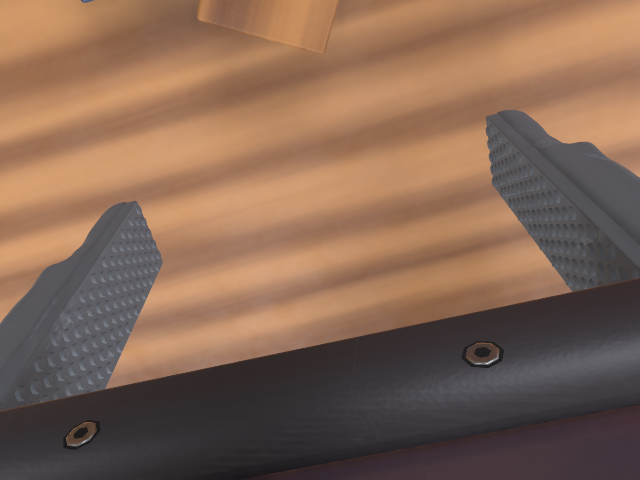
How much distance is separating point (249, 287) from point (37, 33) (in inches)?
8.16

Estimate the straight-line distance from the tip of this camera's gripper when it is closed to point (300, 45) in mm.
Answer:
110

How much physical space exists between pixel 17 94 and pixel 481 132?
0.29 m

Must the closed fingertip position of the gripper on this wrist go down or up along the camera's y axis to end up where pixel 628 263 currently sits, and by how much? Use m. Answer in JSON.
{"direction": "down", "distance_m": 0.019}

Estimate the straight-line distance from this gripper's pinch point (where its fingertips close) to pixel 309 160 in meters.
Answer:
0.19

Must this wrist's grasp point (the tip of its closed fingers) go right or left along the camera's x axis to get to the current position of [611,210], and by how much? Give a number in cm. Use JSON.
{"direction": "right", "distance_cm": 5.6}

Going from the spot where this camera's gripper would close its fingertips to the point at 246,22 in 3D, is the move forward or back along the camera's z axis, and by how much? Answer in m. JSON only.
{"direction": "forward", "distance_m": 0.075}

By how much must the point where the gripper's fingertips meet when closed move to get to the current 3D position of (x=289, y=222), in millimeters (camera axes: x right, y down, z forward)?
(-19, 3, 210)

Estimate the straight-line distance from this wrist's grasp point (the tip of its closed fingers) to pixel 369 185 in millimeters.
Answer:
204

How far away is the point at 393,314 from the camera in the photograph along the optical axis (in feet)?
1.42

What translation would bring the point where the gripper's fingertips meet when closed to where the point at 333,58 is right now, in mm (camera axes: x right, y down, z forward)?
(10, -94, 162)

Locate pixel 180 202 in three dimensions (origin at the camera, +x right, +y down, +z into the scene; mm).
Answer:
(-93, -25, 385)

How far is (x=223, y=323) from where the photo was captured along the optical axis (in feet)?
1.41

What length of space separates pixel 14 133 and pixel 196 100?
11.6 cm

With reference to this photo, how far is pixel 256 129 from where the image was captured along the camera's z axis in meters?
0.36

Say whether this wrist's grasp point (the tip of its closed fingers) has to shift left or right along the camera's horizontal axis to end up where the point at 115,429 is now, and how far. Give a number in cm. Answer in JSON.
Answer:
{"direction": "left", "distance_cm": 2.4}

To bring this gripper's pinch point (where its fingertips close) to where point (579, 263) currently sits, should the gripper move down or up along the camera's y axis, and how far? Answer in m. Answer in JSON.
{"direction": "down", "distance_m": 0.020}

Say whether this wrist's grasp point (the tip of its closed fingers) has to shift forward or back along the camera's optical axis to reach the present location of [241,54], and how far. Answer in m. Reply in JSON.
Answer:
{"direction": "forward", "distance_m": 0.158}

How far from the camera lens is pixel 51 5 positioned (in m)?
0.33

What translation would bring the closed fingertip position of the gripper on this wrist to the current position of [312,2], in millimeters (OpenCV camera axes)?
(-2, -91, 73)
